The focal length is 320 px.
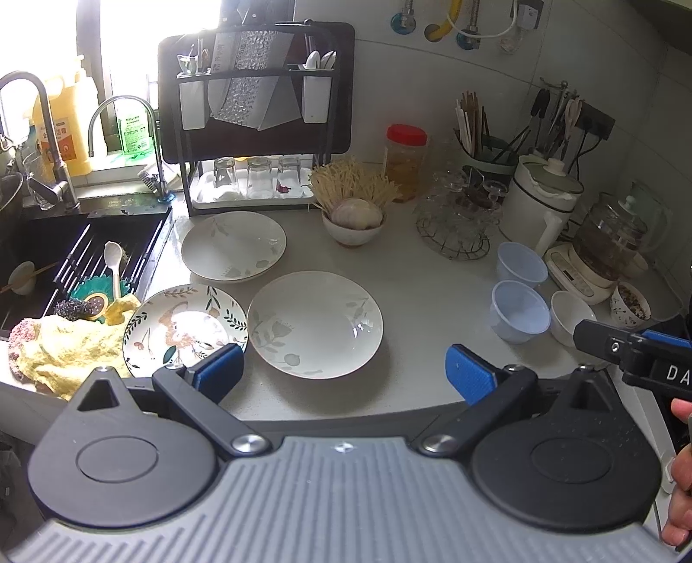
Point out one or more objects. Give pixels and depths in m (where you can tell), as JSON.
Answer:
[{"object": "yellow cloth", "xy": [65, 347]}, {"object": "counter", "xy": [433, 303], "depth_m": 0.534}]

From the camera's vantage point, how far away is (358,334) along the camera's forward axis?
1.482 ft

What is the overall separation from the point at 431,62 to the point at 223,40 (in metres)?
0.463

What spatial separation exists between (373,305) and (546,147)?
0.665 metres

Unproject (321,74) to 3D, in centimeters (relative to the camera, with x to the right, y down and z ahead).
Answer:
(-4.2, -34.2, 48.6)

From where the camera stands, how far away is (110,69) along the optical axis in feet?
1.884

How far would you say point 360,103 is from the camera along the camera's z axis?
0.672 metres

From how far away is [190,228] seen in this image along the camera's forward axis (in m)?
0.598

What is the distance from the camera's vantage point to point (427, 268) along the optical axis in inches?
23.48

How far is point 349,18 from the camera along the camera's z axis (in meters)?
0.531

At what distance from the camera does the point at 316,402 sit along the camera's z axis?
1.258 feet

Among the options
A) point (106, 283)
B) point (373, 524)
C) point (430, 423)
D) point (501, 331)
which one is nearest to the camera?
point (373, 524)

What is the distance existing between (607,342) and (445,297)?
40.6 cm

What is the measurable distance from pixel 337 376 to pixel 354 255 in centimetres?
27.4

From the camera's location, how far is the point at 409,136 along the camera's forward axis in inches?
26.21

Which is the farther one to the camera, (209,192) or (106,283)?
(209,192)

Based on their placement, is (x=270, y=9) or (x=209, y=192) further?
(x=209, y=192)

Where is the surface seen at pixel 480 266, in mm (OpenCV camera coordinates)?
(275, -12, 623)
